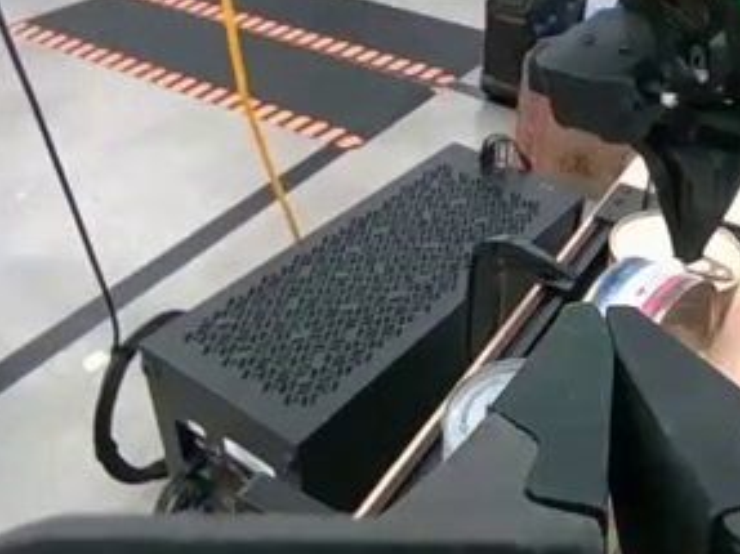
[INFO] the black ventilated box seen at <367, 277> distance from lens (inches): 41.6
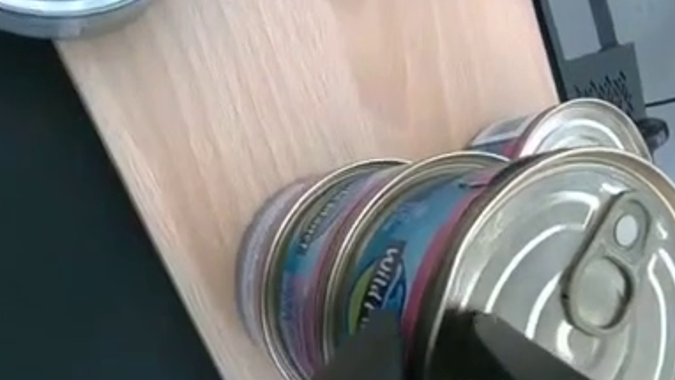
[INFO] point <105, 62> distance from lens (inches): 7.3
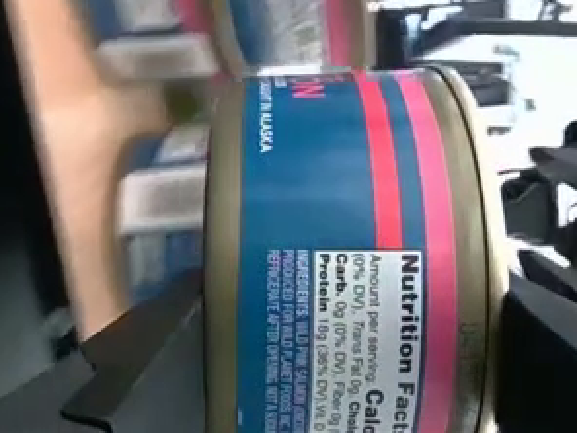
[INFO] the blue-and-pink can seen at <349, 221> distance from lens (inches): 3.6
